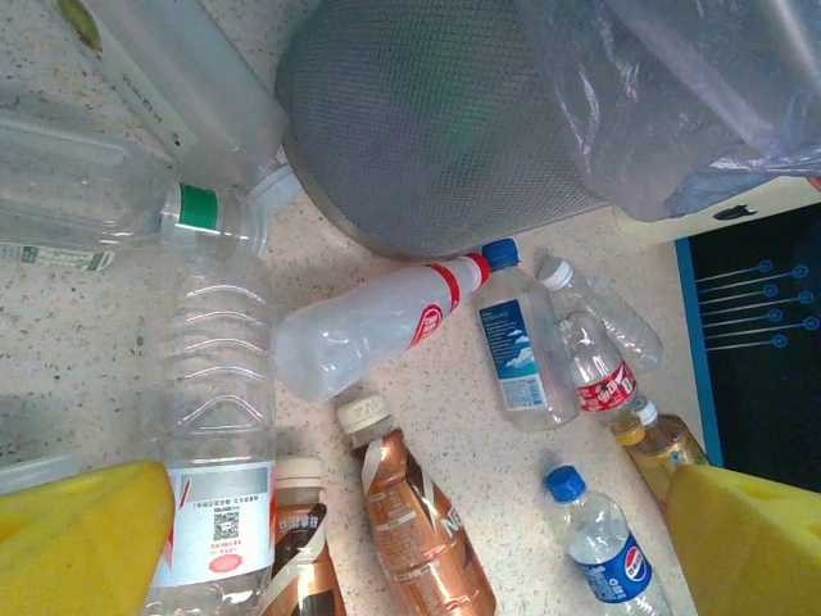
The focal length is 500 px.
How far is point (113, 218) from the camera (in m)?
0.23
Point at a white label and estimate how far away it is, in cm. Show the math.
Pixel: (221, 539)
Edge pixels: (210, 468), (214, 581)
Span in pixels = sqrt((214 - 210)^2 + (581 - 468)^2) = 113 px
True span: about 4.8 cm
Distance = focal length * true span / span in pixels = 500 * 4.8 / 113 = 21.2 cm
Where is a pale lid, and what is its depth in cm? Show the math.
Pixel: (366, 411)
Edge pixels: (340, 422), (386, 403)
Span in pixels = sqrt((386 - 340)^2 + (422 - 403)^2) = 50 px
True span: about 3.2 cm
Distance = focal length * true span / span in pixels = 500 * 3.2 / 50 = 32.0 cm
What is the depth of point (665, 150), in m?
0.18
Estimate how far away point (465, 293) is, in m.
0.39
